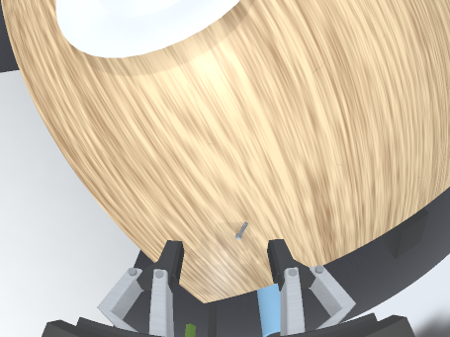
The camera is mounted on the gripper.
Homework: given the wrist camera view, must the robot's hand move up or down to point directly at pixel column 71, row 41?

Up.

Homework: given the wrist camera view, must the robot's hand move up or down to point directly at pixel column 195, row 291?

Down.

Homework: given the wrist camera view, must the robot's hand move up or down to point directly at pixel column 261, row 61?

Up.

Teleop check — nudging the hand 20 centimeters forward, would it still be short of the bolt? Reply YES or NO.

NO.

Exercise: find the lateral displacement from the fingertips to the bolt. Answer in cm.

Right 2.0 centimeters.

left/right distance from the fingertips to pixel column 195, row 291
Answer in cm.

Left 5.5 centimeters.

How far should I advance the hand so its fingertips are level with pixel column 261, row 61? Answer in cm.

~10.5 centimeters.

